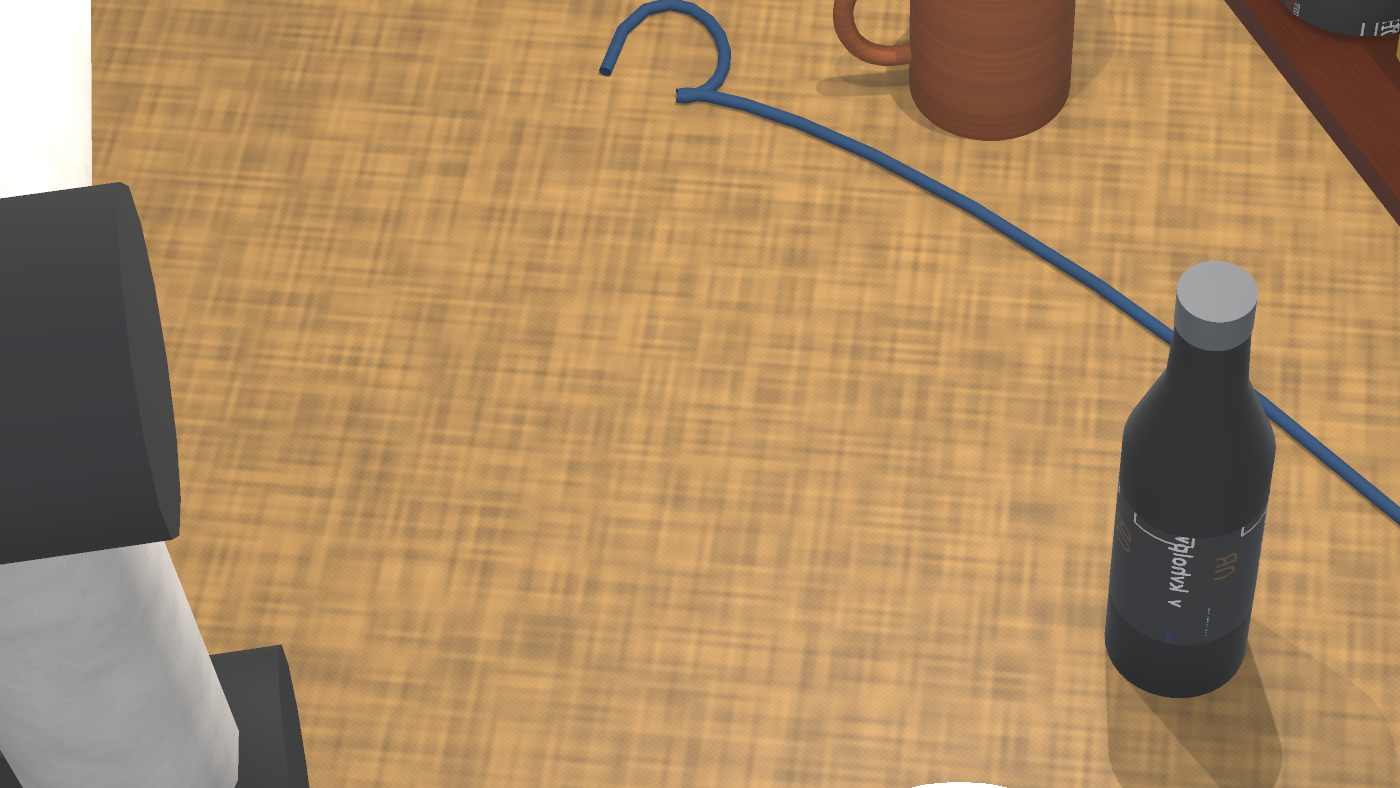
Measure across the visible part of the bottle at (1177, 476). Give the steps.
Physical size ≈ 5.9 cm
Opposite edges: (1120, 468), (1269, 489)
Apparent size = √((1269 − 1120)² + (489 − 468)²) = 150 px
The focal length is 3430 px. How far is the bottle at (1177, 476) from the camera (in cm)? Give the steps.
Depth = focal length × physical size ÷ apparent size = 3430 × 5.9 ÷ 150 = 134.9 cm
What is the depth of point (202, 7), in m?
1.716
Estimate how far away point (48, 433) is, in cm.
90.6
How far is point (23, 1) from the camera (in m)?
1.036
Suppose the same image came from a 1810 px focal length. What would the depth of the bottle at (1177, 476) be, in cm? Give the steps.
Depth = focal length × physical size ÷ apparent size = 1810 × 5.9 ÷ 150 = 71.2 cm
